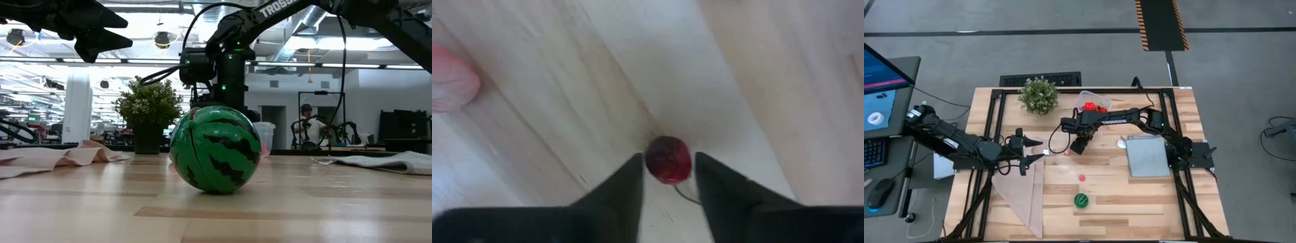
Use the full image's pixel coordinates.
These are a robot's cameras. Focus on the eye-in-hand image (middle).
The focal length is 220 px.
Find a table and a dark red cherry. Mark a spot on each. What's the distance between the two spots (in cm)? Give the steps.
Table: pixel (749, 80), depth ~ 10.7 cm
Dark red cherry: pixel (668, 160), depth ~ 9.9 cm
Offset in the image plane ~ 5.6 cm
Depth offset = 10.7 - 9.9 = 0.8 cm
Distance = sqrt(offset in the image plane**2 + depth offset**2) = sqrt(5.6**2 + 0.8**2) = 5.7 cm
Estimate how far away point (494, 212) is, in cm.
3.5
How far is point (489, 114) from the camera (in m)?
0.106
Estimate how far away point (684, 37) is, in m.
0.100
